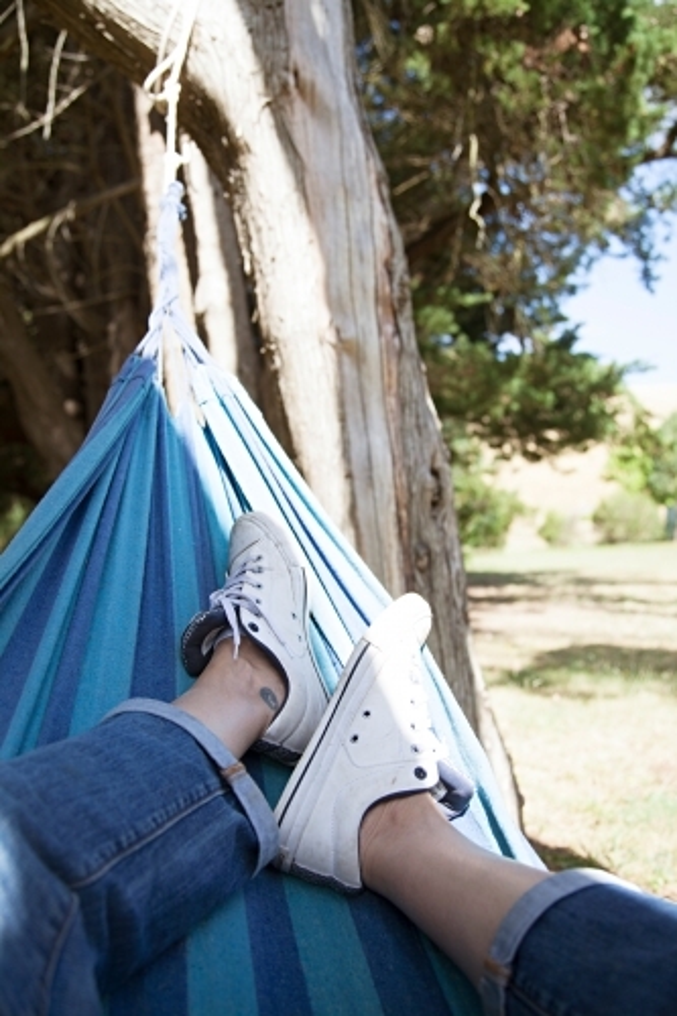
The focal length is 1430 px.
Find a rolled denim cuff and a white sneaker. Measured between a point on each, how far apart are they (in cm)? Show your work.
Rolled denim cuff: pixel (224, 769), depth ~ 109.7 cm
White sneaker: pixel (364, 752), depth ~ 118.3 cm
Difference across the image ~ 10.9 cm
Depth difference = 118.3 - 109.7 = 8.6 cm
Straight-line distance = sqrt(difference across the image**2 + depth difference**2) = sqrt(10.9**2 + 8.6**2) = 13.9 cm
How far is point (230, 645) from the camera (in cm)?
129.4
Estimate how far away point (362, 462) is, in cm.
162.1
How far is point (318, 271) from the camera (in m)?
1.596
